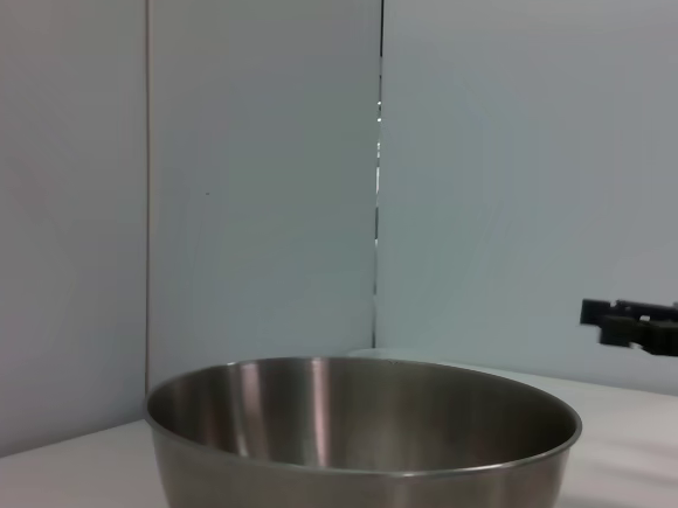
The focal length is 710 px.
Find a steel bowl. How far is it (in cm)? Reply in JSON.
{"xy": [361, 453], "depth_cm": 43.3}
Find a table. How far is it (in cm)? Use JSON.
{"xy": [34, 495], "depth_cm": 46.4}
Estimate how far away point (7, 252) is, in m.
0.536
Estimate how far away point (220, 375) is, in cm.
41.2
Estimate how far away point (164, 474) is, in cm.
32.0
